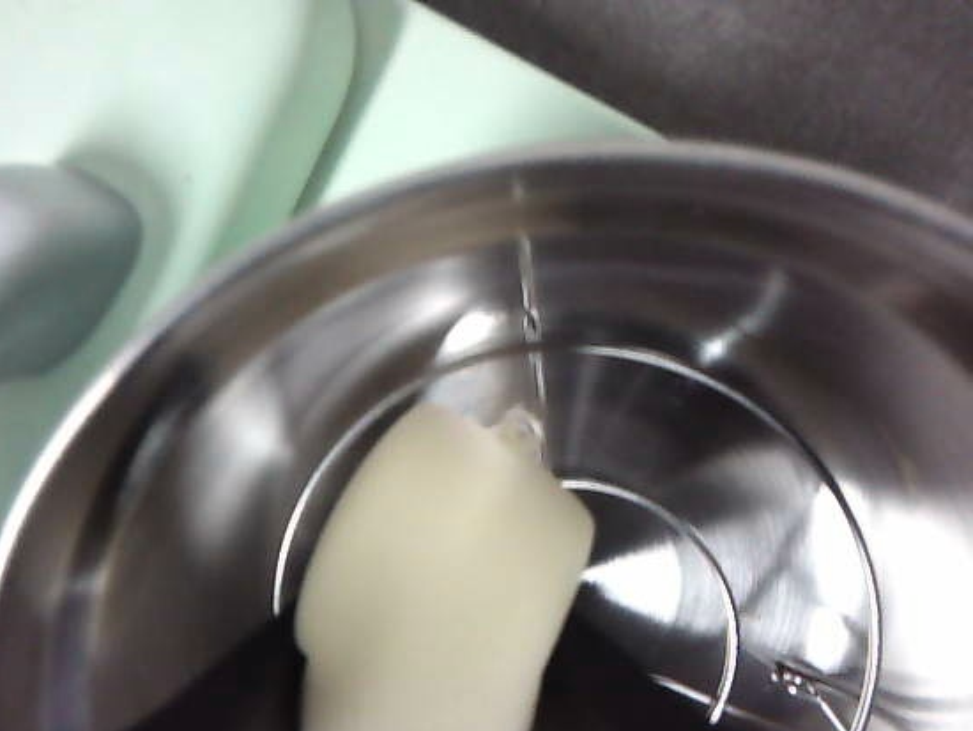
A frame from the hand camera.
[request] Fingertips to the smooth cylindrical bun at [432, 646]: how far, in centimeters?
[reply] About 3 cm.
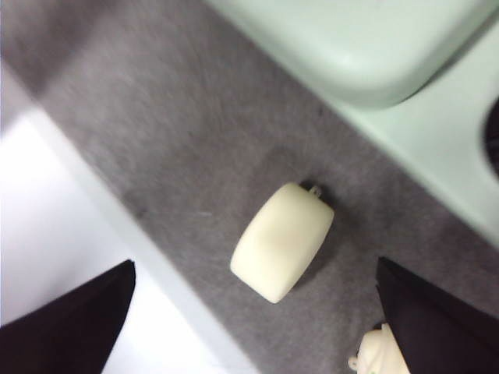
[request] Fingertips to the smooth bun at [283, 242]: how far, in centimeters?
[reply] About 5 cm.
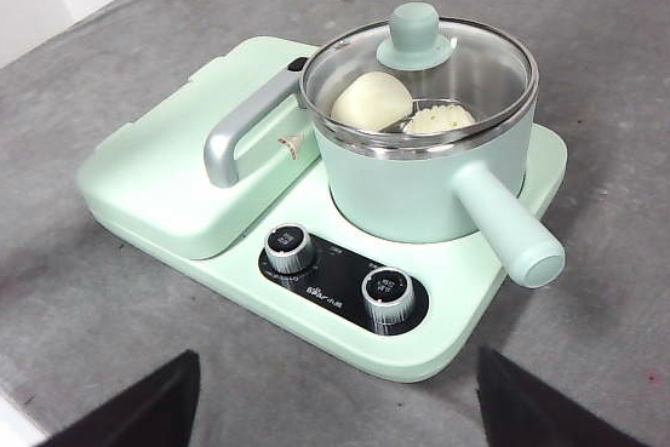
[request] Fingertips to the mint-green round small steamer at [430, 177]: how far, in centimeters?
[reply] About 24 cm.
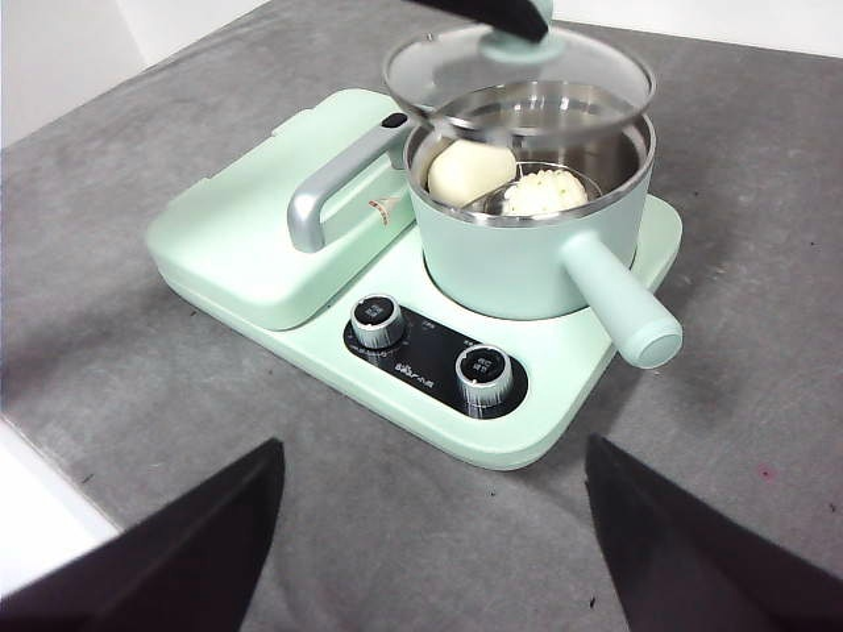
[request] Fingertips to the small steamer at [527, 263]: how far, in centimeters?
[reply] About 24 cm.
